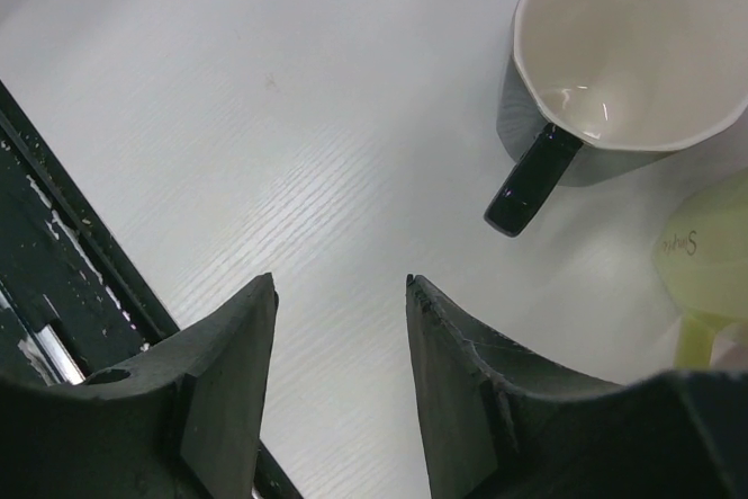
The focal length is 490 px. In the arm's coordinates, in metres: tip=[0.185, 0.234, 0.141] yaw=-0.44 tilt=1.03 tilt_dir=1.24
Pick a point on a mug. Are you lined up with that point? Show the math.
Mug: pixel (738, 250)
Where the gripper would land if lowered vertically: (381, 290)
Error right in the picture ≈ 0.131 m
Error up in the picture ≈ 0.012 m
Picture right, in the arm's axes = (cos(yaw), sin(yaw)) = (cos(-0.44), sin(-0.44)) = (0.905, -0.426)
Picture up, in the arm's axes = (-sin(yaw), cos(yaw)) = (0.426, 0.905)
Move = error right × picture right + error up × picture up = 0.131 × (0.905, -0.426) + 0.012 × (0.426, 0.905) = (0.124, -0.045) m
Goal = tip + move = (0.185, 0.234) + (0.124, -0.045) = (0.309, 0.189) m
Length of the move = √(0.124² + (-0.045)²) = 0.132 m
Lined up (within 0.02 m)? 0.132 ≥ 0.02, so no
